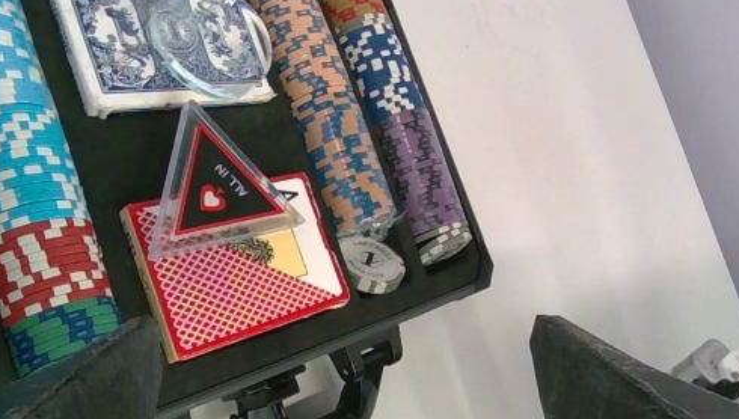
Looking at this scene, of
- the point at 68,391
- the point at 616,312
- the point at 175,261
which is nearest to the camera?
the point at 68,391

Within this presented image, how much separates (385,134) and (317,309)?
11.7 cm

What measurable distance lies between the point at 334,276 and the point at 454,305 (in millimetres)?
156

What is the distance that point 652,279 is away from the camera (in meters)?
0.610

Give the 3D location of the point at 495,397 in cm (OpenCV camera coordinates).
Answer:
(8.4, 12.7, 43.0)

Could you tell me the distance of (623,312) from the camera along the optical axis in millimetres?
562

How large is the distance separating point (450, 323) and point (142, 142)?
0.238m

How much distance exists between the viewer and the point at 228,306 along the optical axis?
10.45 inches

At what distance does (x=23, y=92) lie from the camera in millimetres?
233

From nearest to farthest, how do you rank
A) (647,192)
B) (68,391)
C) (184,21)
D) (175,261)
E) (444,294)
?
1. (68,391)
2. (175,261)
3. (184,21)
4. (444,294)
5. (647,192)

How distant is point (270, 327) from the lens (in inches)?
10.80

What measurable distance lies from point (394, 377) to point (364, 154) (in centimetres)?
14.0

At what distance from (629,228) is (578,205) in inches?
3.05

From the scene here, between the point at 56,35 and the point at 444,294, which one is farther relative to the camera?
the point at 444,294

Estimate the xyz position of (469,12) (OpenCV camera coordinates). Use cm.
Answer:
(8.5, -16.7, 56.6)

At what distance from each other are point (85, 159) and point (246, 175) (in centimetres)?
6.5

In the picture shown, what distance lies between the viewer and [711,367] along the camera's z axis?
316 mm

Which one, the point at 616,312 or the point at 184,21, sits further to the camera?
the point at 616,312

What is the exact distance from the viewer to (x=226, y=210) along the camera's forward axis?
26.8cm

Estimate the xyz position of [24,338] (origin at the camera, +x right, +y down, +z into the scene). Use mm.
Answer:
(-117, 44, 214)

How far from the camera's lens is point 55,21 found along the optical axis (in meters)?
0.269

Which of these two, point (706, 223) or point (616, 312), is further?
point (706, 223)

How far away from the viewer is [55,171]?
0.754 ft
